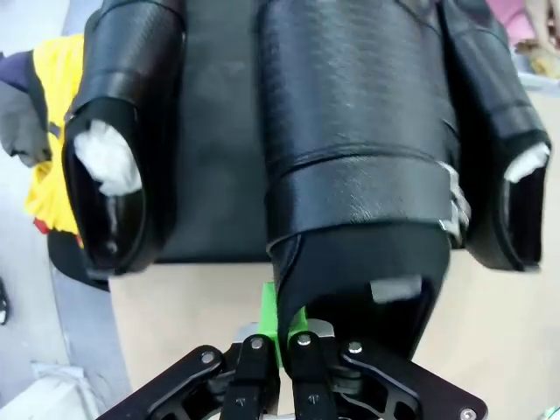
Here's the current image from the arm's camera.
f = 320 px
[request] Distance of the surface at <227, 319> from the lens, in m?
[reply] About 0.357 m
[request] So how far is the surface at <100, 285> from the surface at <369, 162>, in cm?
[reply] About 87.5 cm
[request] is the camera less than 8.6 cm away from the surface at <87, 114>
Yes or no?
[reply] No
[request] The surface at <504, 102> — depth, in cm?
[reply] About 19.1 cm
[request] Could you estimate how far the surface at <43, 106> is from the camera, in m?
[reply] About 0.527 m
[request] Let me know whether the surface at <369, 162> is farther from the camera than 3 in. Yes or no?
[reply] Yes
